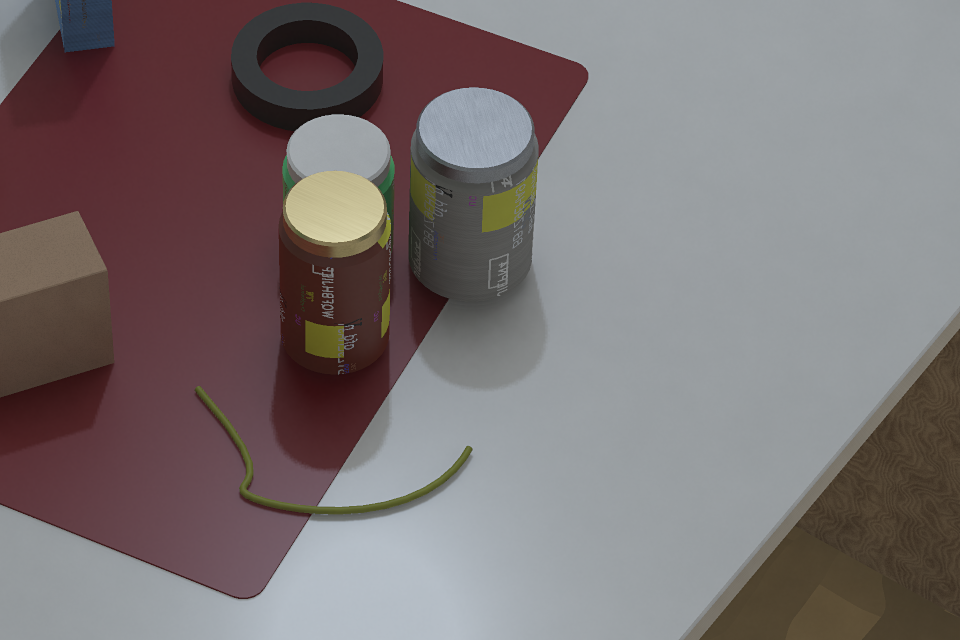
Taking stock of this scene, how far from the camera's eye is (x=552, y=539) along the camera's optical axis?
2.379 m

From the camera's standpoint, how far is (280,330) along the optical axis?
2482 millimetres

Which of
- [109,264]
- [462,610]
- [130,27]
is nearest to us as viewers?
[462,610]

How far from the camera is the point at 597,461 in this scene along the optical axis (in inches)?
95.49

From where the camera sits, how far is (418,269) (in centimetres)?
251.3

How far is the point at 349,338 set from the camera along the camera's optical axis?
2434 mm

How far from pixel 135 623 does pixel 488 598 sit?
9.22 inches

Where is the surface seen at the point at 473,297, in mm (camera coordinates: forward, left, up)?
(2505, 5, 16)

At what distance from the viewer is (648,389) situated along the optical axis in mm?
2470

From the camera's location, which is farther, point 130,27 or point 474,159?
point 130,27

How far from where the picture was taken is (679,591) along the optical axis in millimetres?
2354

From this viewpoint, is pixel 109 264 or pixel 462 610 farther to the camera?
pixel 109 264

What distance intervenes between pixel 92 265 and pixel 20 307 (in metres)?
0.057

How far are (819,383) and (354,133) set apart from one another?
372 millimetres

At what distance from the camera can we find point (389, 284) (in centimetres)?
243.8

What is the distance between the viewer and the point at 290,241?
238.7 centimetres

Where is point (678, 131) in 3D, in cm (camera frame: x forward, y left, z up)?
(263.8, -14.9, 14.1)

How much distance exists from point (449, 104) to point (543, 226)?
0.157m

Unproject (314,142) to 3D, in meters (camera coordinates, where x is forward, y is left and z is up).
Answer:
(2.476, 0.116, 0.125)

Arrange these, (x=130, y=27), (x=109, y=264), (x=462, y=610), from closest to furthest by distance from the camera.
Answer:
1. (x=462, y=610)
2. (x=109, y=264)
3. (x=130, y=27)

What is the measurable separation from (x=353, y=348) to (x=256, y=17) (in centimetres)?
34.6

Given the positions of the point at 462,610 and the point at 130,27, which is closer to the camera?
the point at 462,610

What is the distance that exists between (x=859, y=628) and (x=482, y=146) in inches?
47.73
